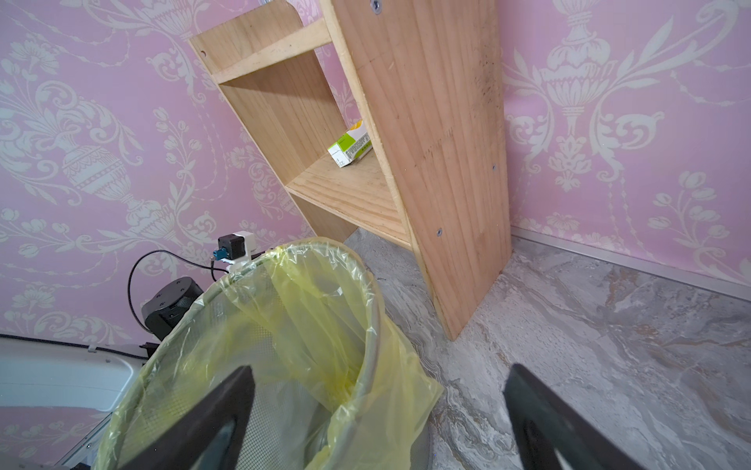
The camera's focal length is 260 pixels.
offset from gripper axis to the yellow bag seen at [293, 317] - Left by 4.2 inches and down by 6.0 inches.
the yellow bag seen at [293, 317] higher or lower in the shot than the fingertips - Higher.
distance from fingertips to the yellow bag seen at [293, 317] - 10.5 inches.
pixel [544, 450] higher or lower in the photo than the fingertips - Lower.
